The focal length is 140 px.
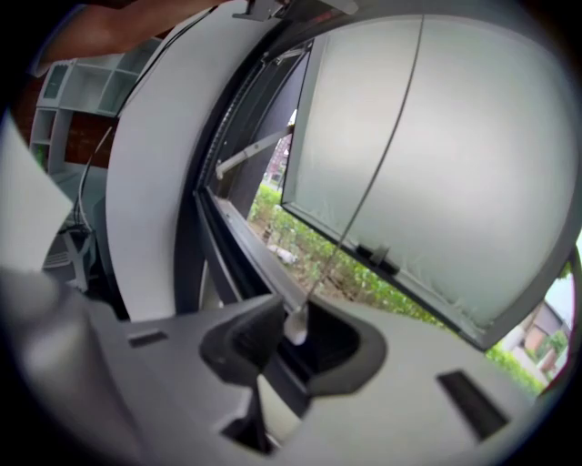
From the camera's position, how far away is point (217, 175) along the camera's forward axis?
0.36 m

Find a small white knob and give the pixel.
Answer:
(295, 328)

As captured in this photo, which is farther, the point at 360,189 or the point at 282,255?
the point at 282,255

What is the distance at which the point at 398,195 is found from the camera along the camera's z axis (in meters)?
0.27

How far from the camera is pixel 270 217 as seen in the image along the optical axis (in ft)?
7.46

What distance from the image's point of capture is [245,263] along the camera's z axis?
151mm

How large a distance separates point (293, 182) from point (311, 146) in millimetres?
148

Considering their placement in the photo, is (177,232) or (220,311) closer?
(220,311)

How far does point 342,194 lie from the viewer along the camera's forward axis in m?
0.39

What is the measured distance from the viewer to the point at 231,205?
1.396 feet

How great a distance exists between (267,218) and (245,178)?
73.42 inches

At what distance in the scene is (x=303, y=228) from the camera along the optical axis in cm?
175.8

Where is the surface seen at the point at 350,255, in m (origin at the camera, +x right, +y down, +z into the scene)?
(0.158, 0.074, 0.361)

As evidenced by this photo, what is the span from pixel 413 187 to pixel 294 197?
1.343 feet

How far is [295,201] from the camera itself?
551 millimetres

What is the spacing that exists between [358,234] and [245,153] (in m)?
0.41

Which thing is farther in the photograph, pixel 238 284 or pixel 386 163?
pixel 386 163

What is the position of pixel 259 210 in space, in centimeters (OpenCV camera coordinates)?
(-63.1, -33.4, 246.4)
